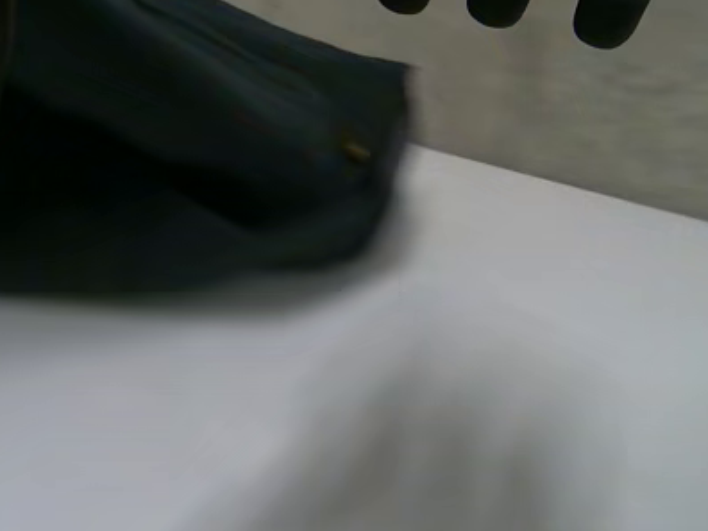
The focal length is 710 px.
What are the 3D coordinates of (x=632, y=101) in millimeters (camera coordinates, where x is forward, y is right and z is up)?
(551, 207, 124)

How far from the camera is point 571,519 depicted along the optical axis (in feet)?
0.777

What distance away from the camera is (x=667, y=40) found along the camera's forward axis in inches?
20.74

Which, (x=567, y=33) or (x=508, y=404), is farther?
(x=567, y=33)

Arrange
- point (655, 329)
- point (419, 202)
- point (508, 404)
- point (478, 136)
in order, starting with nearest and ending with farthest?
point (508, 404) < point (655, 329) < point (419, 202) < point (478, 136)

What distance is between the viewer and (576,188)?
1.893ft

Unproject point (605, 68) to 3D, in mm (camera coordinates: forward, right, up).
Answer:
(552, 189, 149)

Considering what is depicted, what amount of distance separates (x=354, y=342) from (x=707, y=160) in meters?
0.356

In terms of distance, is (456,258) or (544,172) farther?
(544,172)

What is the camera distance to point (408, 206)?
1.596 ft

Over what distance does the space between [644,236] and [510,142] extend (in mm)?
151

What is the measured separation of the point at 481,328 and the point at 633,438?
8.5cm

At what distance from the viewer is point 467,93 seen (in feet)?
1.990

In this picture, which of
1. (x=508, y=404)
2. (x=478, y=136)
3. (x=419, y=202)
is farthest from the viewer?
(x=478, y=136)

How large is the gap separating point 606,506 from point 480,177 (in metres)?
0.355

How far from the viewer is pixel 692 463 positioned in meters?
0.272

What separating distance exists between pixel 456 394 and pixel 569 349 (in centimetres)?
7.3

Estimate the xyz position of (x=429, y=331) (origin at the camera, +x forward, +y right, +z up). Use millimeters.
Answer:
(333, 34, -31)

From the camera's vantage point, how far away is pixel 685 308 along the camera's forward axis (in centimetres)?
39.7

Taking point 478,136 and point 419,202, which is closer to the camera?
point 419,202

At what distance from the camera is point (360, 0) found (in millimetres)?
621

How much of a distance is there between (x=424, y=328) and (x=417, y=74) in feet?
1.138

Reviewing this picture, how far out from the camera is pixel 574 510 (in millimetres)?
240
